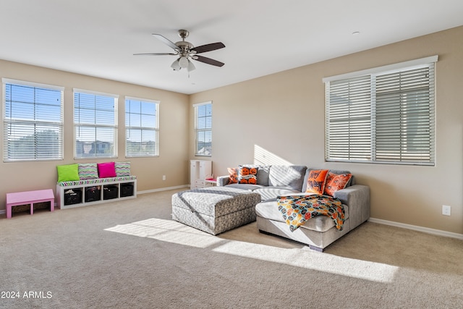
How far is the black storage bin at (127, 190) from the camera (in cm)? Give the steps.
Edge pixels: (126, 182), (126, 196)
Real span ≈ 33.9 cm
Span in the image = 196 − 182 = 14 px
Focal length ≈ 250 px
Depth = focal length × real span / span in the image = 250 × 33.9 / 14 = 605.4 cm
